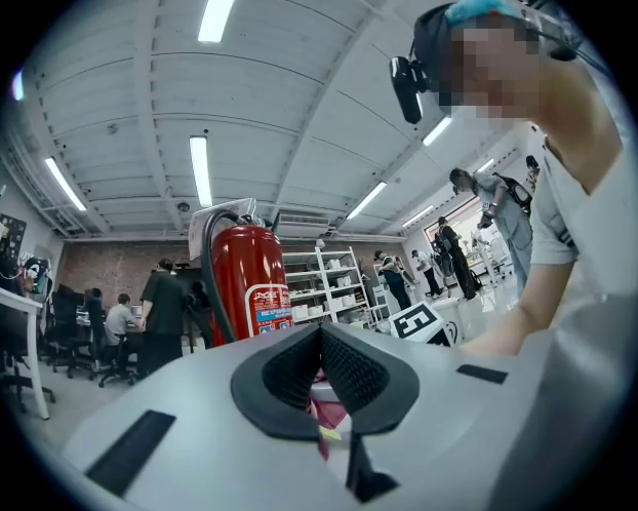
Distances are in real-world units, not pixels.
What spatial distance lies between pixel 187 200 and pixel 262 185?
1.58 meters

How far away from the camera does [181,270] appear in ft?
7.84

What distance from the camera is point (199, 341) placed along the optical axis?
242.7 centimetres

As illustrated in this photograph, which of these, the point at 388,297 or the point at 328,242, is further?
the point at 328,242

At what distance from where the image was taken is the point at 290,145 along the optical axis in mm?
2127

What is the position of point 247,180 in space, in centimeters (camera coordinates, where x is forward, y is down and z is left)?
(253.9, -139.1, 131.8)

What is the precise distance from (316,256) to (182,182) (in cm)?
317.5

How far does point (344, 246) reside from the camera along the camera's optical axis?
503.8 centimetres

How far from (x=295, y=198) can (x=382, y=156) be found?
2.04 metres

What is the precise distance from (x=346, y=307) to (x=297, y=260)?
1.59 metres

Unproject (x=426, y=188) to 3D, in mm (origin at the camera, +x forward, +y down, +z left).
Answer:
(3869, -2014, -3220)

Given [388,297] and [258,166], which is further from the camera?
[388,297]

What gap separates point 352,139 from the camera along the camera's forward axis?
2.21m

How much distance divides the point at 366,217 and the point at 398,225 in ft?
5.67

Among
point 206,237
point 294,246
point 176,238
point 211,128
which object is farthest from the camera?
point 294,246

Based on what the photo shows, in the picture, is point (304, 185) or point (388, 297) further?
point (388, 297)

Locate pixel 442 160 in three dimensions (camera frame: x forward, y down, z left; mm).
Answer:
(2854, -2354, -3073)

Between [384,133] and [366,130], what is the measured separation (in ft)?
1.18

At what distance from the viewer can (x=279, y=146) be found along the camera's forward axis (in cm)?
209.2

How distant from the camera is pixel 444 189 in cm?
394.9

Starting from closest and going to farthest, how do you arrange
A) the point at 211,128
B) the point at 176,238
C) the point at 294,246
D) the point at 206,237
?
the point at 206,237 → the point at 211,128 → the point at 176,238 → the point at 294,246

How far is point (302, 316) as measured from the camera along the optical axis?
2817mm

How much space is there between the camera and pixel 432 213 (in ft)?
17.89
